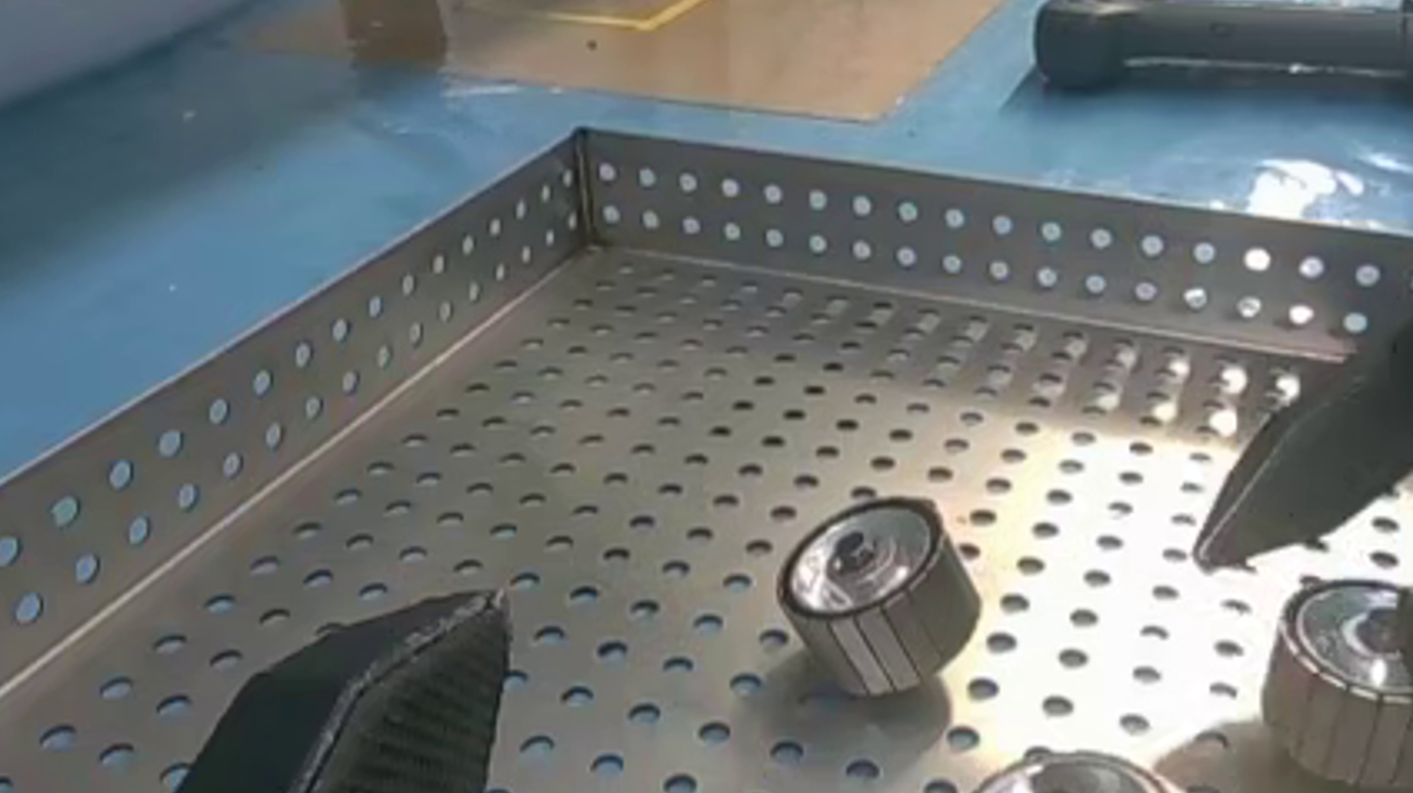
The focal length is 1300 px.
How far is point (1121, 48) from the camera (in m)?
0.570
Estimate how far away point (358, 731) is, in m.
0.074
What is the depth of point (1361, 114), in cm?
55.9
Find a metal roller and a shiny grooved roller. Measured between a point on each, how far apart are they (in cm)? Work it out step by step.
Metal roller: pixel (881, 598), depth ≈ 23.7 cm
Shiny grooved roller: pixel (1338, 698), depth ≈ 21.8 cm
Offset in the image plane ≈ 7.8 cm
Depth offset = 23.7 - 21.8 = 1.9 cm
Total distance = √(offset in the image plane² + depth offset²) = √(7.8² + 1.9²) = 8.0 cm
